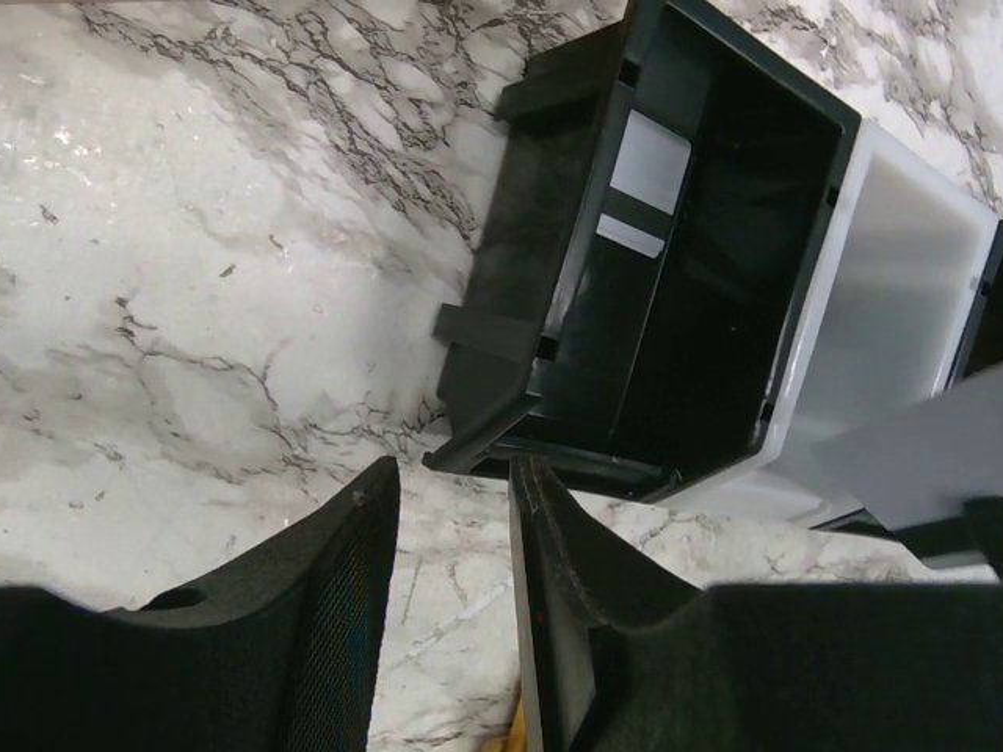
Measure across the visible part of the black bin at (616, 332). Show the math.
Actual size ≈ 13.0 cm
Edges: (490, 211), (801, 304)
Apparent size = √((801 − 490)² + (304 − 211)²) = 325 px
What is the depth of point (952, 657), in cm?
3.2
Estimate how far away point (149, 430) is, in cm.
23.7
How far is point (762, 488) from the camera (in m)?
0.34
